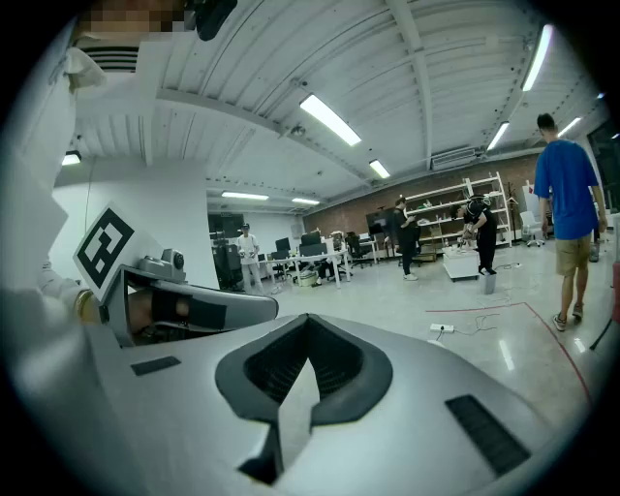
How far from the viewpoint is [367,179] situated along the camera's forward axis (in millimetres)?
4173

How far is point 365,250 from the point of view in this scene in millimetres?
4595

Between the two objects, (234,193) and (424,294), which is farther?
(234,193)

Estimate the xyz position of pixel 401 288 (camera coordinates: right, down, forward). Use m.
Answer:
(1.542, 0.731, 2.223)

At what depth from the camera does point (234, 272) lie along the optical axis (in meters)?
4.46

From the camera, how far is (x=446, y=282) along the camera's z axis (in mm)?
1847

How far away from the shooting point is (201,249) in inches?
79.35

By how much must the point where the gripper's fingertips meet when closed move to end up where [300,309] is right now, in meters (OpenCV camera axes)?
(-0.159, 1.008, 2.203)

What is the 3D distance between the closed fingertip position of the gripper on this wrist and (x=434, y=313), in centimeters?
195.3

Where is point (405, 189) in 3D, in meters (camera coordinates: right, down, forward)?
(3.012, -1.783, 4.058)

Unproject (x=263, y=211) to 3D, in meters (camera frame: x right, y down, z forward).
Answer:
(-1.589, -1.142, 4.799)

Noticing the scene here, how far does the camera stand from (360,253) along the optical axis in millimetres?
4444

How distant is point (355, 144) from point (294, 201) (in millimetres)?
2902

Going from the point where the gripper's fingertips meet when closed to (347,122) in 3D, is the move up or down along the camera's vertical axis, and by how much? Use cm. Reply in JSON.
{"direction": "up", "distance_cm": 206.0}

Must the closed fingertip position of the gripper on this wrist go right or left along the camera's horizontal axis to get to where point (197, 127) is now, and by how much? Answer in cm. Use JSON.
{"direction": "left", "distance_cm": 153.0}

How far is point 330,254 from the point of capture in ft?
9.66

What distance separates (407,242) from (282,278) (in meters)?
4.02

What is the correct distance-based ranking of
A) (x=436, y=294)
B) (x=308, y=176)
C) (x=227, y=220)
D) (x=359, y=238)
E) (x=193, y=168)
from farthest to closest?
(x=359, y=238), (x=227, y=220), (x=308, y=176), (x=193, y=168), (x=436, y=294)

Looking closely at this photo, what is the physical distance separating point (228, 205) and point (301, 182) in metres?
2.35

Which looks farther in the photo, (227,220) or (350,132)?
(227,220)

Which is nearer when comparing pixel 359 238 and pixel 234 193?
pixel 234 193

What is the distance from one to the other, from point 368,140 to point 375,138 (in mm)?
148

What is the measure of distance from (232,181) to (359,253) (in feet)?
13.35

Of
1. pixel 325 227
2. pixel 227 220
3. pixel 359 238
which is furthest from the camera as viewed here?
pixel 325 227

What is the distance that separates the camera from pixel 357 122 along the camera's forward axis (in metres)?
1.97

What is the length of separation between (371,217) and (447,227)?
2317 mm

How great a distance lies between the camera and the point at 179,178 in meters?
1.75
